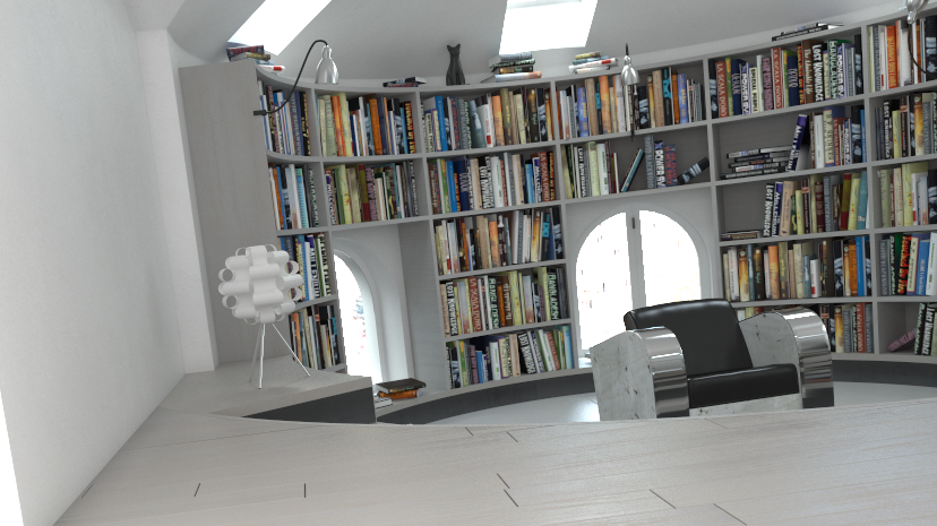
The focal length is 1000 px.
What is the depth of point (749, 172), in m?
6.284
